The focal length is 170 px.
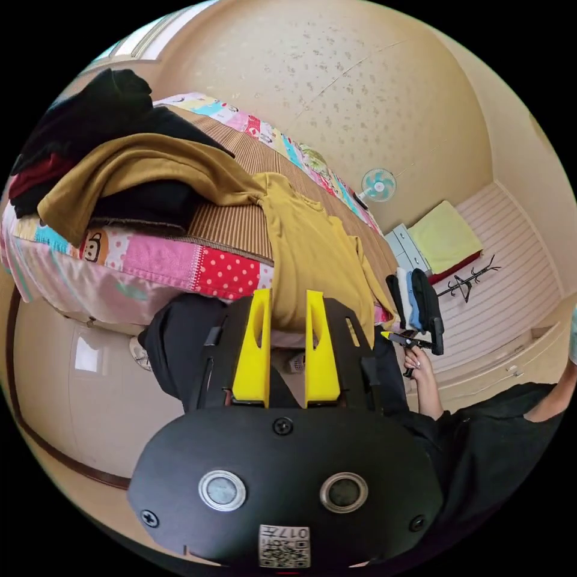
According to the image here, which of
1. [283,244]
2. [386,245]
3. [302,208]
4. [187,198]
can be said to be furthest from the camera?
[386,245]

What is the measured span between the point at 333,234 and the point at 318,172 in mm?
1172

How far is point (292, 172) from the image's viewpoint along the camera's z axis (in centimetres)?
92.3

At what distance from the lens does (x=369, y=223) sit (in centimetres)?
167.0

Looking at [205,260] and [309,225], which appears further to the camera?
[309,225]

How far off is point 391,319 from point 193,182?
110.9cm

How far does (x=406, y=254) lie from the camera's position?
2.60 m

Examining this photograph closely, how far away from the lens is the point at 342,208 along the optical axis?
4.118 feet

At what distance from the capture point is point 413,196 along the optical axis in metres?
2.19

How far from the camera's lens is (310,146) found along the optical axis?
160.7 cm

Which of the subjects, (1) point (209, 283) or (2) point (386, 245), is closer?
(1) point (209, 283)

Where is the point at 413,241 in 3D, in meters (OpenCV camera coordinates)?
(2.251, -0.968, 2.529)

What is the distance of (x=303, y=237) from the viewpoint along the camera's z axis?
558 mm

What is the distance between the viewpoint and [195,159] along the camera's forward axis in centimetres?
26.6

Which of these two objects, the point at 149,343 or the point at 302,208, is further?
the point at 302,208

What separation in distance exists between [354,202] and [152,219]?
6.946ft

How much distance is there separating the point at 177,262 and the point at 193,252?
0.04m

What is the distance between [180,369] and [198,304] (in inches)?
5.45

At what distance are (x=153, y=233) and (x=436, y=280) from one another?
3778 mm

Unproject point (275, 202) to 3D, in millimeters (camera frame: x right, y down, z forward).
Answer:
(-50, -317, 533)

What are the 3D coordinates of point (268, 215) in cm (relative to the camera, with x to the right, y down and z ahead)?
(-6.4, -23.8, 47.4)

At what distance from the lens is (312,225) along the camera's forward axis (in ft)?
2.13

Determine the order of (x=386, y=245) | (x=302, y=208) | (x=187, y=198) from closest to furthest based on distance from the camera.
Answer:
(x=187, y=198) → (x=302, y=208) → (x=386, y=245)
